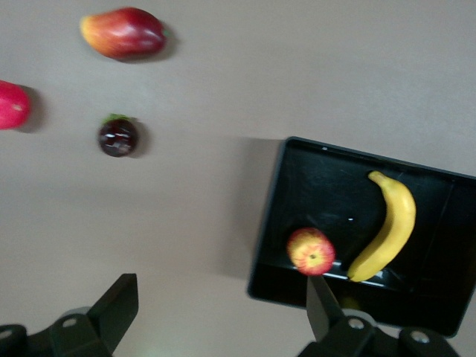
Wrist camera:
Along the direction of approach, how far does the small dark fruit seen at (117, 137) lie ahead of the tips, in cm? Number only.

27.4

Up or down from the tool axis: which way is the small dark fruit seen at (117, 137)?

up

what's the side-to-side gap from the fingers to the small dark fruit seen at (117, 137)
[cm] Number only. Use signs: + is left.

+17.3

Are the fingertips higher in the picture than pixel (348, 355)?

Yes.

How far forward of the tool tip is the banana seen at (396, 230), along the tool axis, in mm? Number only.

292

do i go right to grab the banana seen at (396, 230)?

Yes.

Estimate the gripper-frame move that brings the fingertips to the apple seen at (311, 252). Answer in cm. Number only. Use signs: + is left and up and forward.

[-11.8, -7.0, +27.1]

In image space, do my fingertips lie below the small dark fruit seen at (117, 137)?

Yes.

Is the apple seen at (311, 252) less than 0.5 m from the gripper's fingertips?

Yes.

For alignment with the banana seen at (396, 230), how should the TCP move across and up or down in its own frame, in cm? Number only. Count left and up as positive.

[-25.9, -4.2]

